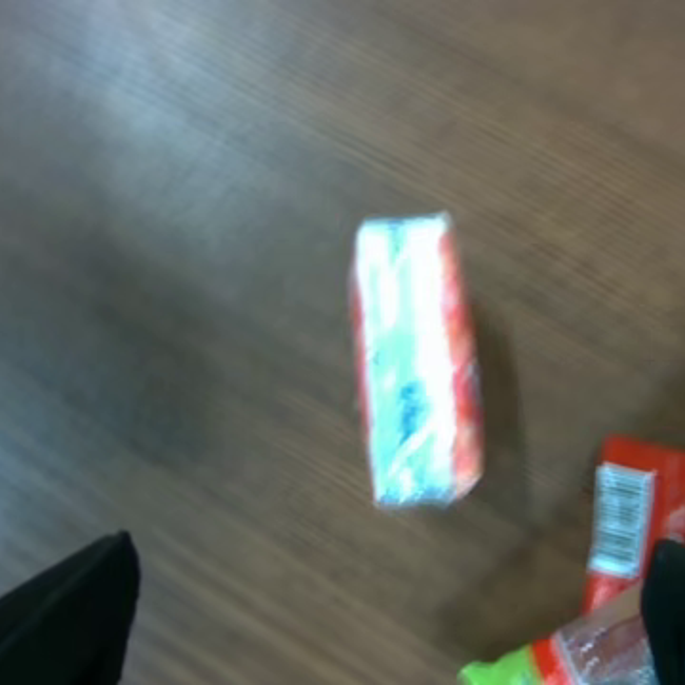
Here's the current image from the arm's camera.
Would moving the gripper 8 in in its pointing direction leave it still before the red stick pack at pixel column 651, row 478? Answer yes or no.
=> no
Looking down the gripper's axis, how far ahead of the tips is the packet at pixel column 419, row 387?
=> 2.5 in
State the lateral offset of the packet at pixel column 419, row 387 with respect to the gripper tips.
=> right: 0.3 in
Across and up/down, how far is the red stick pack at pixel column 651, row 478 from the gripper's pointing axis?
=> right: 3.3 in; down: 2.0 in
